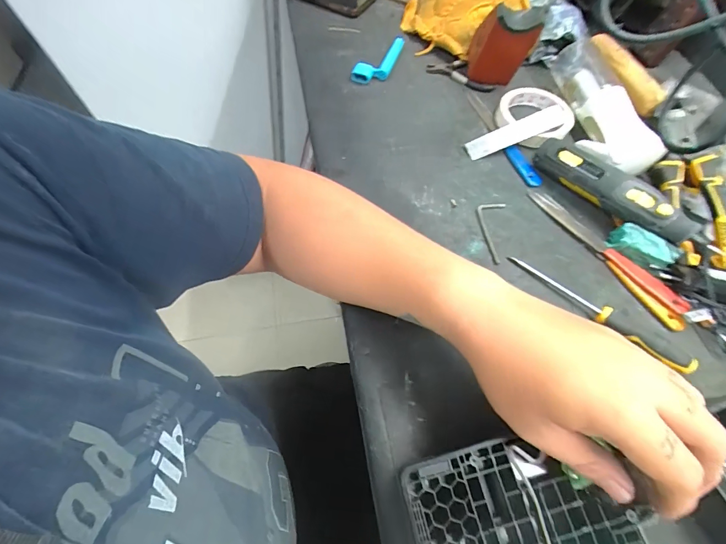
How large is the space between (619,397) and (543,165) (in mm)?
305

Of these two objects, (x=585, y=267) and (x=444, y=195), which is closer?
(x=585, y=267)

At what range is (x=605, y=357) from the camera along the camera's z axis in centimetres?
19.8

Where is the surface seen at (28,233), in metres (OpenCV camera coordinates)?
(-0.170, -0.020, 0.177)

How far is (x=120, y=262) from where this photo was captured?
232 mm

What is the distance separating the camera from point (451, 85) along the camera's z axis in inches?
20.03

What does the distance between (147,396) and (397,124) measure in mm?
414

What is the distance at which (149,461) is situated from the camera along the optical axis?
21.8 centimetres

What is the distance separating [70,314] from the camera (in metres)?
0.19

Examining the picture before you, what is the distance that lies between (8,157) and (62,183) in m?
0.02

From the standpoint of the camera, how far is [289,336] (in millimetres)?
1100

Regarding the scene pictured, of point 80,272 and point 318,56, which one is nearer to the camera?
point 80,272

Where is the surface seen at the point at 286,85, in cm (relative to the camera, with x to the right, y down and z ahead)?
(-18.6, -45.3, 84.4)

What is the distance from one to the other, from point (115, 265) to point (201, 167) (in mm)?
103

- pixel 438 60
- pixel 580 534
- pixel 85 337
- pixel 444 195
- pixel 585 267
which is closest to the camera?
pixel 85 337

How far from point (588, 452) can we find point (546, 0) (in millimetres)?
672

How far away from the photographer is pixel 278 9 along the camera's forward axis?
687 millimetres

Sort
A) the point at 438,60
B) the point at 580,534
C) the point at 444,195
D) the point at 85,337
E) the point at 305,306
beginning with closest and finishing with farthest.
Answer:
the point at 85,337 < the point at 580,534 < the point at 444,195 < the point at 438,60 < the point at 305,306

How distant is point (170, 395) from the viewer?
24.2cm

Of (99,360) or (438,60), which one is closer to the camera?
(99,360)

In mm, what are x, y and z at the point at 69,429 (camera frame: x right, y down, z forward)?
(-146, 78, 173)

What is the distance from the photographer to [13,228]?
0.17m

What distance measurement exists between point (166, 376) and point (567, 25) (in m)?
0.69
